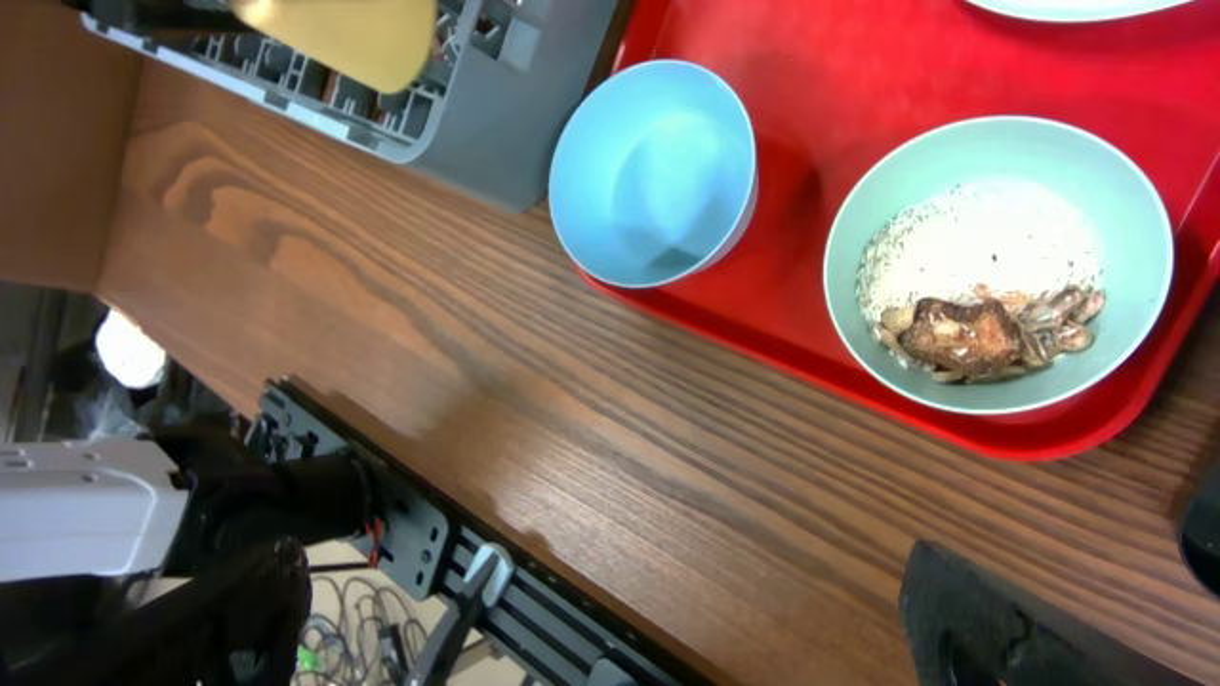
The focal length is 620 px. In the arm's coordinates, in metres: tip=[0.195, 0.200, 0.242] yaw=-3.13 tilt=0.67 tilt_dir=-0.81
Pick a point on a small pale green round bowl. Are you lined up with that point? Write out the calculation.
Small pale green round bowl: pixel (1032, 149)
Spot straight below the gripper: (840, 430)
Offset right in the image: about 0.081 m
Offset up in the image: about 0.122 m
Image right, in the arm's axes = (cos(yaw), sin(yaw)) = (cos(-3.13), sin(-3.13)) = (-1.000, -0.012)
Image up, in the arm's axes = (-sin(yaw), cos(yaw)) = (0.012, -1.000)
Move = offset right * image right + offset up * image up = 0.081 * (-1.000, -0.012) + 0.122 * (0.012, -1.000) = (-0.080, -0.123) m
Target = tip + move = (0.195, 0.200) + (-0.080, -0.123) = (0.115, 0.077) m
Distance to move = sqrt((-0.080)^2 + (-0.123)^2) = 0.147 m
Lined up (within 0.02 m)? 0.147 >= 0.02, so no
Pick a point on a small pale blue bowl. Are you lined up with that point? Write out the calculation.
Small pale blue bowl: pixel (654, 168)
Spot straight below the gripper: (840, 430)
Offset right in the image: about -0.101 m
Offset up in the image: about 0.150 m
Image right, in the arm's axes = (cos(yaw), sin(yaw)) = (cos(-3.13), sin(-3.13)) = (-1.000, -0.012)
Image up, in the arm's axes = (-sin(yaw), cos(yaw)) = (0.012, -1.000)
Move = offset right * image right + offset up * image up = -0.101 * (-1.000, -0.012) + 0.150 * (0.012, -1.000) = (0.103, -0.149) m
Target = tip + move = (0.195, 0.200) + (0.103, -0.149) = (0.298, 0.051) m
Distance to move = sqrt(0.103^2 + (-0.149)^2) = 0.181 m
Lined up (within 0.02 m)? 0.181 >= 0.02, so no
